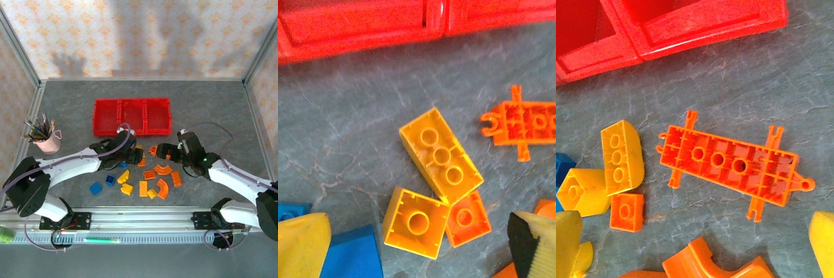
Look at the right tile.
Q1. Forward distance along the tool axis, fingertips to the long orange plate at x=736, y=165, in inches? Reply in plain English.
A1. The remaining forward travel before the fingers are even with the long orange plate at x=736, y=165 is 2 inches.

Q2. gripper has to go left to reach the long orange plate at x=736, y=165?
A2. No

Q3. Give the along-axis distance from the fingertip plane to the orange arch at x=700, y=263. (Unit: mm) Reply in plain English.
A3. Counting only the direction the gripper points, the orange arch at x=700, y=263 is ahead of the jaw tips by 33 millimetres.

